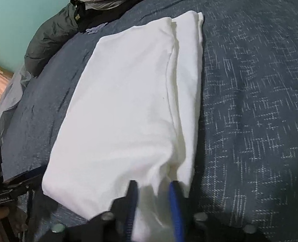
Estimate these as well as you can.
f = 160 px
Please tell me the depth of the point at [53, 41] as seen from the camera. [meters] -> 0.79 meters
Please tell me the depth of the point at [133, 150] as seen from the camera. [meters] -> 0.15 meters
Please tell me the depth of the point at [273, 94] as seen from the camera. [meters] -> 0.12 meters
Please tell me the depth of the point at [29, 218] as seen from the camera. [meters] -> 0.26 meters
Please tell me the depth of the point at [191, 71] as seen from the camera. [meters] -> 0.18 meters
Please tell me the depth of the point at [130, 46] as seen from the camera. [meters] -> 0.26 meters
